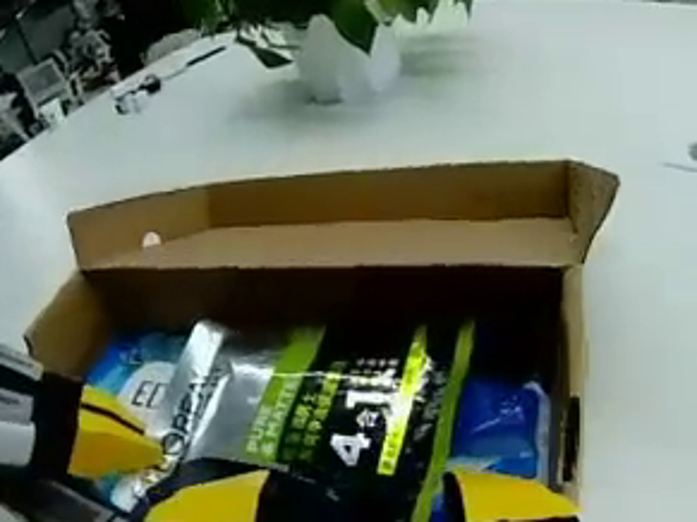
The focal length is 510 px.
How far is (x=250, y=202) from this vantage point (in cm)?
41.1

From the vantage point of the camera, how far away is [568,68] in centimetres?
54.7

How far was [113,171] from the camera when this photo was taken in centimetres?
73.0

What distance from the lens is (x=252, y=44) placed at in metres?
0.69

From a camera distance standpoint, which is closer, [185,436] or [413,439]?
[413,439]

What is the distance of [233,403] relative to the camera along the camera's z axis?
230mm

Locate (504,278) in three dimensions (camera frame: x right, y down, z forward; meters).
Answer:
(0.062, 0.007, 0.194)

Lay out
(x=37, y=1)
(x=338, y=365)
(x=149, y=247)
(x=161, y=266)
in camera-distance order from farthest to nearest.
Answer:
(x=37, y=1)
(x=149, y=247)
(x=161, y=266)
(x=338, y=365)

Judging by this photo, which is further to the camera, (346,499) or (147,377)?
(147,377)

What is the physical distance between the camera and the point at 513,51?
64.0cm

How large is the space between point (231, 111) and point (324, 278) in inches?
24.42

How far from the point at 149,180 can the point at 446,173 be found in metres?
0.45

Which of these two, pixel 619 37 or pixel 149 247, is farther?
pixel 619 37

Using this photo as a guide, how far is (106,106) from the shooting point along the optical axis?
4.036ft

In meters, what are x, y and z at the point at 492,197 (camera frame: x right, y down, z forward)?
(0.098, -0.043, 0.333)

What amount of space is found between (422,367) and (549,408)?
5.5cm

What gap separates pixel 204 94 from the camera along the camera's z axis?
91.3cm

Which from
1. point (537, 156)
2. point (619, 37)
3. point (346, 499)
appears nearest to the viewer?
point (346, 499)

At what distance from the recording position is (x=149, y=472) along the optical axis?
214 mm

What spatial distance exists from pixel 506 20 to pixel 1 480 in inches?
35.93

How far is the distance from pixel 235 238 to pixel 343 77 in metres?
0.35

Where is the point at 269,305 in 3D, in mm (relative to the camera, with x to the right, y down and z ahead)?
(-40, 22, 253)
